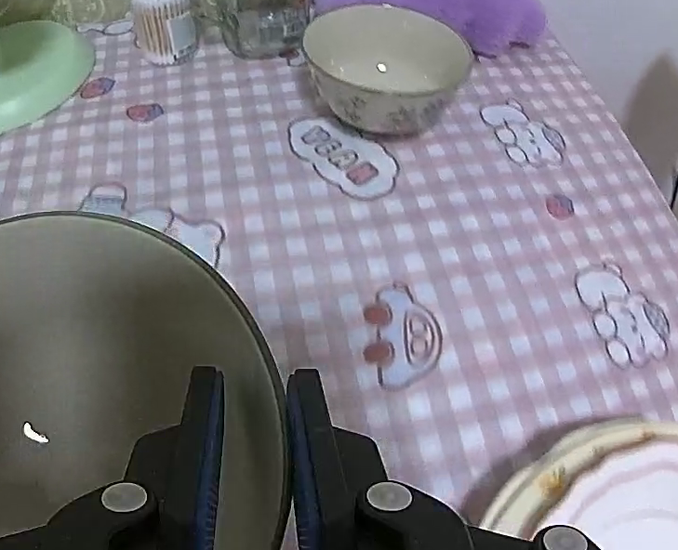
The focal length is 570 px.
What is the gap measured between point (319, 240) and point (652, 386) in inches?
9.43

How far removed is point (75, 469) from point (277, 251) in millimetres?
225

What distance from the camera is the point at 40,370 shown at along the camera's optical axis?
14.9 cm

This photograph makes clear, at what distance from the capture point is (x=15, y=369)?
147 millimetres

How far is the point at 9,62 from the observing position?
438 mm

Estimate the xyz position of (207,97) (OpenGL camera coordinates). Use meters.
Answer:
(-0.106, 0.147, -0.448)

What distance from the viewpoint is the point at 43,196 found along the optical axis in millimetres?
376

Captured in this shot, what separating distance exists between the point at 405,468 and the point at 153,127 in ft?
1.030

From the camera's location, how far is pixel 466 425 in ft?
0.998

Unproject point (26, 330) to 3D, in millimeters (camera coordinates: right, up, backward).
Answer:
(-88, -17, -146)

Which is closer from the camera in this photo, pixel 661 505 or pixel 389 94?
pixel 661 505

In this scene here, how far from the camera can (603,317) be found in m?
0.351

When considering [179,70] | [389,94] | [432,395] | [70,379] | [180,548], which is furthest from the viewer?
[179,70]

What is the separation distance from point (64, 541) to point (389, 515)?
45mm

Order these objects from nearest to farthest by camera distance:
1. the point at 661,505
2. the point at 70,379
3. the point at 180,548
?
the point at 180,548 → the point at 70,379 → the point at 661,505

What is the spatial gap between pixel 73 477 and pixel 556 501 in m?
0.200

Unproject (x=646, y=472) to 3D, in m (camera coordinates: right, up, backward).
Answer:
(0.155, -0.097, -0.242)

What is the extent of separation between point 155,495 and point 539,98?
0.493m

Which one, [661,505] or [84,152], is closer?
[661,505]

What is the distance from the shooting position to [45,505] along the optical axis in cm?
14.8

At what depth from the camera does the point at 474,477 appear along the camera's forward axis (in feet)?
0.943

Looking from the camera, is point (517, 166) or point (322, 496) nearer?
point (322, 496)

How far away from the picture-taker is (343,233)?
37.5cm
